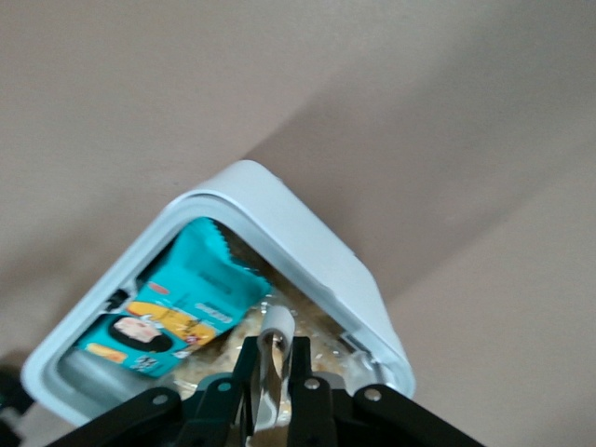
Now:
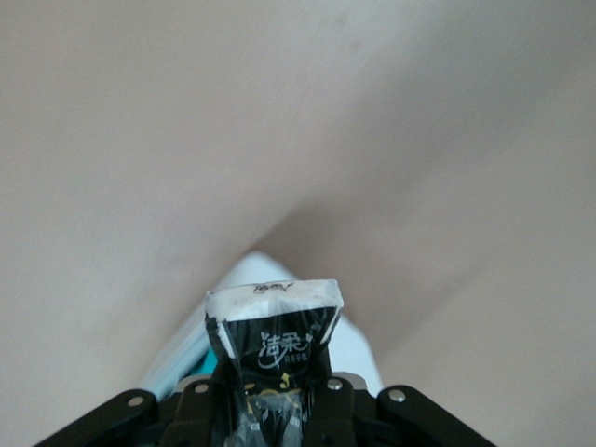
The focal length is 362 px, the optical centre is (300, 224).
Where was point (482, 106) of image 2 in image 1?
out of view
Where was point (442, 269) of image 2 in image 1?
[472, 201]
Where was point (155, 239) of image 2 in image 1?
[134, 135]
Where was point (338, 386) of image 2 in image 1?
on the gripper
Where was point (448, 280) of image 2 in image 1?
[477, 216]
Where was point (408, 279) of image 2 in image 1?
[429, 210]
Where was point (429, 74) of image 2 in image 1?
out of view
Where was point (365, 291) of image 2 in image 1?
[377, 220]
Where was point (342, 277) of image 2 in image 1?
[351, 201]
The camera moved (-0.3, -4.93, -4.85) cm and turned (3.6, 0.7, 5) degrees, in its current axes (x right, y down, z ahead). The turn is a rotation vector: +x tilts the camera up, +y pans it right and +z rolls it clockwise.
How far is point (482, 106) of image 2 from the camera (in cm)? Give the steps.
Same point in image 1: out of view, so can't triangulate
Depth by eye ~ 27.2 cm
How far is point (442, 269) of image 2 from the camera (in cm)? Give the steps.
Same point in image 1: (472, 201)
Lens distortion: small
Corrected for the turn = (472, 201) rotated by (-3.6, -0.7, -5) degrees = (464, 209)
Shift in y = 209 - 269 = -60 px
Pixels from centre = 209 - 224 = -15 px
Depth = (focal length * move down - pixels from centre * move ahead) / shift = (362 * (-4.93) - (-15) * (-4.85)) / (-60) = (-1784.66 - 72.75) / (-60) = -1857.41 / (-60) = 31.0 cm
